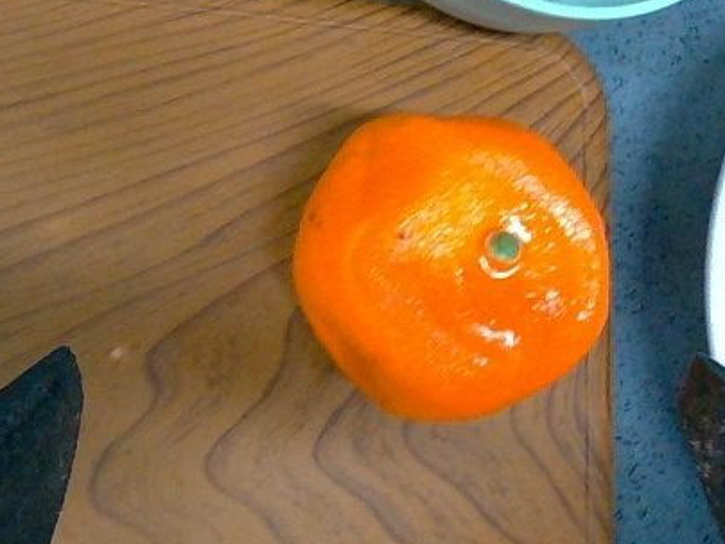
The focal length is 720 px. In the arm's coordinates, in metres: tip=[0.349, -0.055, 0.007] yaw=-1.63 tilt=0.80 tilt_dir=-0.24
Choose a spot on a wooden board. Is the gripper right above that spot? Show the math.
Wooden board: pixel (4, 157)
Going straight down, the gripper lands at: (274, 405)
Offset right in the picture: about -0.074 m
Offset up in the picture: about 0.059 m
Picture right, in the arm's axes = (cos(yaw), sin(yaw)) = (cos(-1.63), sin(-1.63)) = (-0.059, -0.998)
Picture up, in the arm's axes = (-sin(yaw), cos(yaw)) = (0.998, -0.059)
Move = offset right * picture right + offset up * picture up = -0.074 * (-0.059, -0.998) + 0.059 * (0.998, -0.059) = (0.063, 0.070) m
New position = tip + move = (0.349, -0.055) + (0.063, 0.070) = (0.412, 0.015) m
Distance to move = sqrt(0.063^2 + 0.070^2) = 0.094 m
Lined up (within 0.02 m)? 0.094 >= 0.02, so no
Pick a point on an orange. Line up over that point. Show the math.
Orange: pixel (449, 254)
Going straight down, the gripper lands at: (274, 405)
Offset right in the picture: about 0.025 m
Offset up in the picture: about 0.029 m
Picture right, in the arm's axes = (cos(yaw), sin(yaw)) = (cos(-1.63), sin(-1.63)) = (-0.059, -0.998)
Picture up, in the arm's axes = (-sin(yaw), cos(yaw)) = (0.998, -0.059)
Move = offset right * picture right + offset up * picture up = 0.025 * (-0.059, -0.998) + 0.029 * (0.998, -0.059) = (0.027, -0.027) m
New position = tip + move = (0.349, -0.055) + (0.027, -0.027) = (0.376, -0.082) m
Distance to move = sqrt(0.027^2 + (-0.027)^2) = 0.038 m
Lined up to begin with (within 0.02 m)? 0.038 >= 0.02, so no
